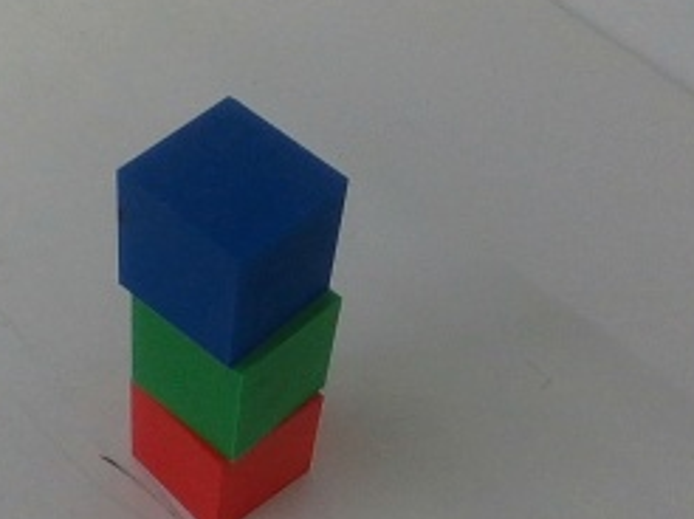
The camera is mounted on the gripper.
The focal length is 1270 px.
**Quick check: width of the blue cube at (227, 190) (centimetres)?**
7.4 centimeters.

